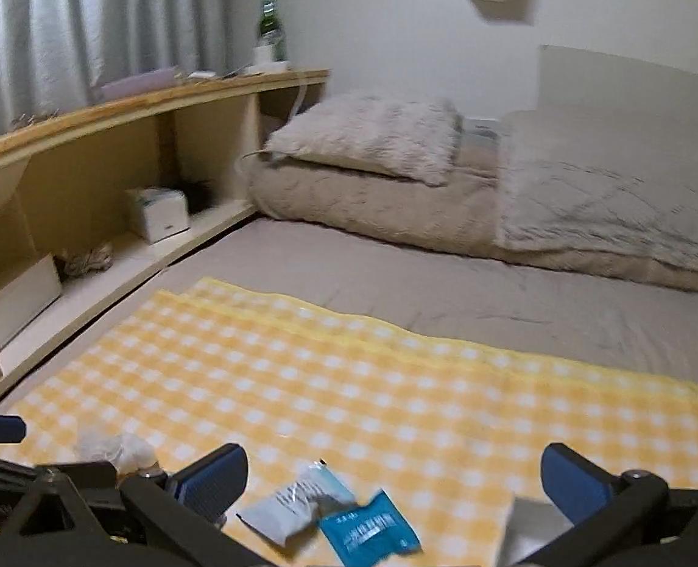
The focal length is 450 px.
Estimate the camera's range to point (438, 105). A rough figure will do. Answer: ~97 centimeters
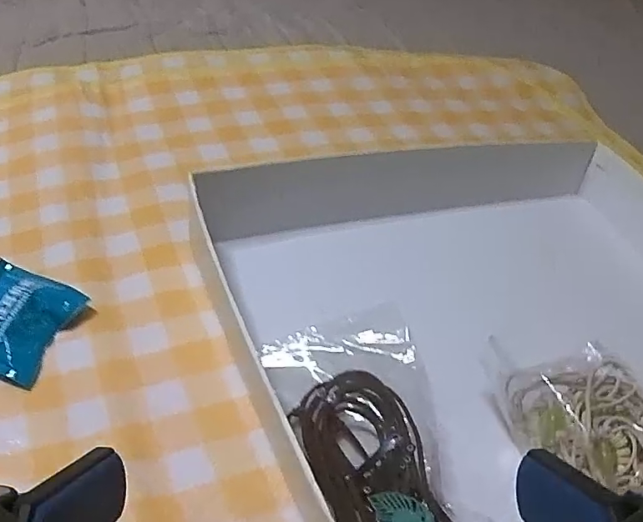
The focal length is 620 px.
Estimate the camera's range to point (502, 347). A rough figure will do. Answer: ~34 centimeters
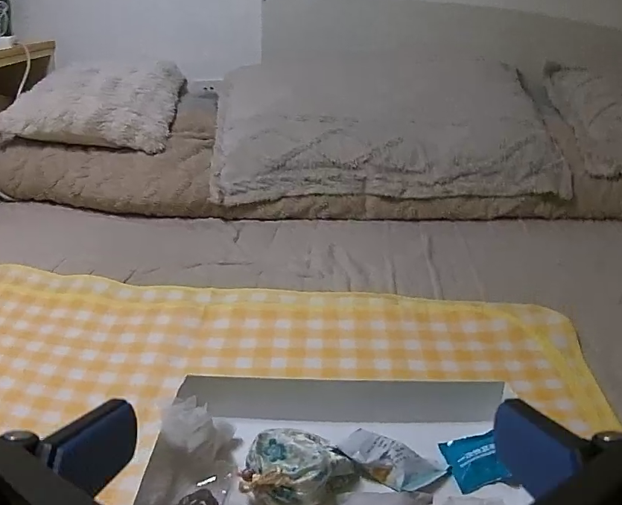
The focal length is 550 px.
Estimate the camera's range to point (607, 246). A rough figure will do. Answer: ~92 centimeters
